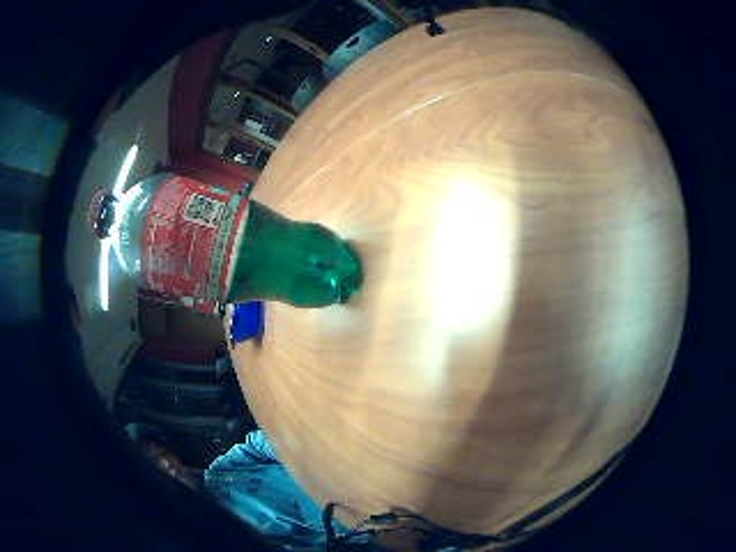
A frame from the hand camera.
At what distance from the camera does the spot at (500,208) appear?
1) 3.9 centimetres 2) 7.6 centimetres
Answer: 2
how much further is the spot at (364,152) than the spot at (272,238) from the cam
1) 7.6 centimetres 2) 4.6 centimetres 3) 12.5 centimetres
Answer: 1
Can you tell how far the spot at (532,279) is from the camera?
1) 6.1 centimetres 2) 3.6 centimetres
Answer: 1
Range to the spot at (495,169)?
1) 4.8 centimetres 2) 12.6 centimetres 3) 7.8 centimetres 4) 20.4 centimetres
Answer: 3
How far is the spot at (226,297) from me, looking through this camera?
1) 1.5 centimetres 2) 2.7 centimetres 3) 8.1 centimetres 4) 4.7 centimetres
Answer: 3
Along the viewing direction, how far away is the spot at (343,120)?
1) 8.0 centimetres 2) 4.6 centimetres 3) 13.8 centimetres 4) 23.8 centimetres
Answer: 4
